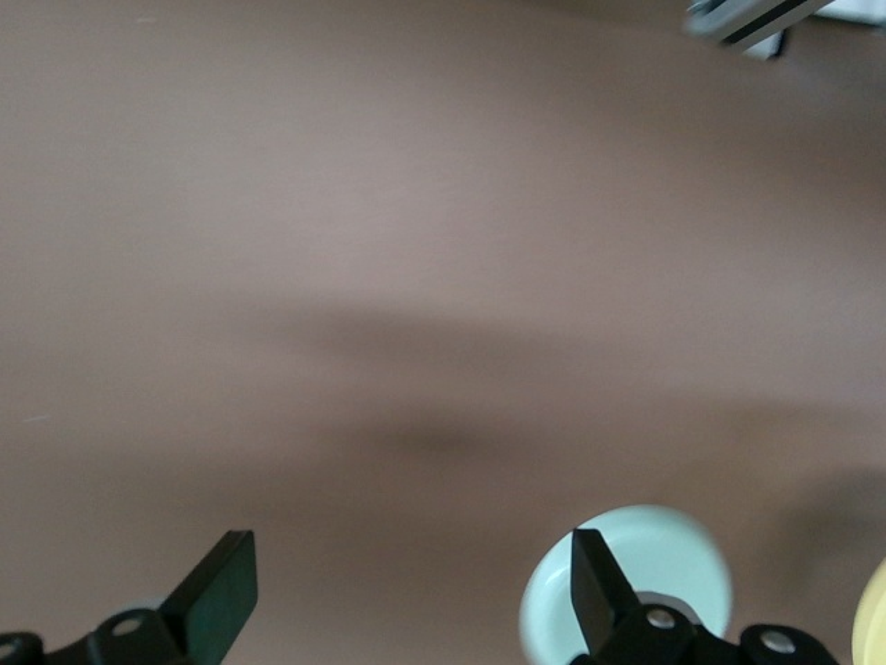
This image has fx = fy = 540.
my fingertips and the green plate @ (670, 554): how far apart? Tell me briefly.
The fingertips are 36.6 centimeters from the green plate @ (670, 554).
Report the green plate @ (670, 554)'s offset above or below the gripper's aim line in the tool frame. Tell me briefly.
You'd move 14.4 centimeters down.
